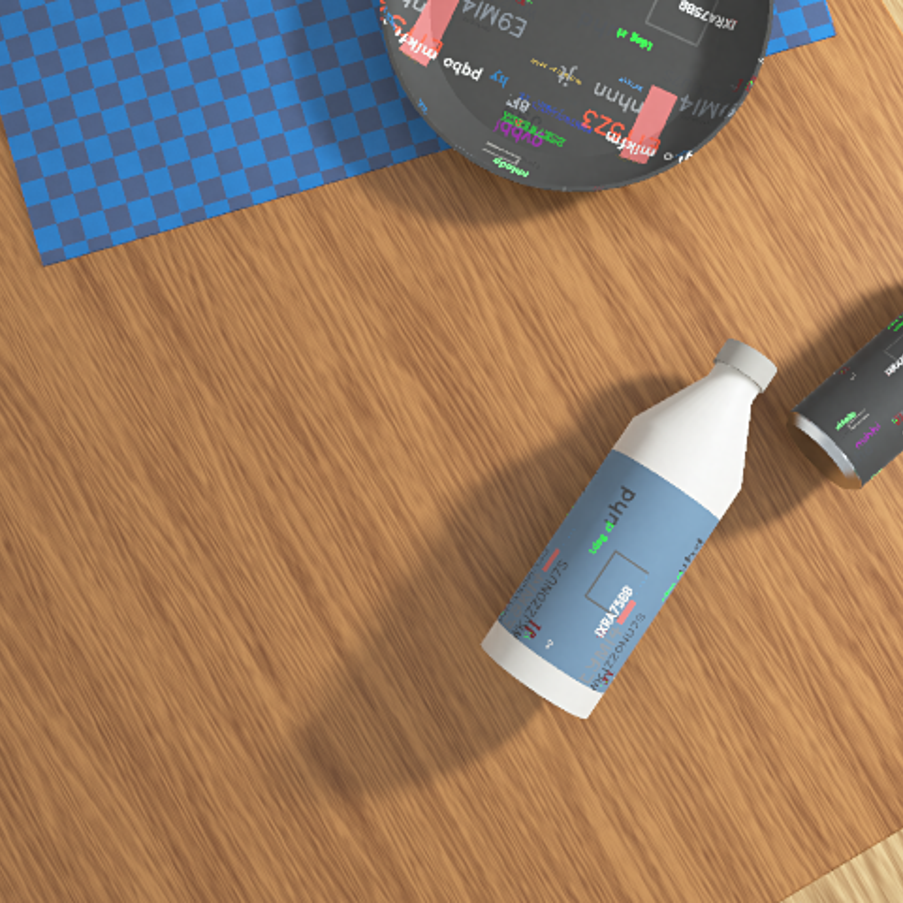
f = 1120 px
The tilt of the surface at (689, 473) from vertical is 83°.
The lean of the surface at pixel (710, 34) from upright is 89°.
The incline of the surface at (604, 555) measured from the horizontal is 14°.
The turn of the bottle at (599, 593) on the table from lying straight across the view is 56°.
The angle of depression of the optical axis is 85°.
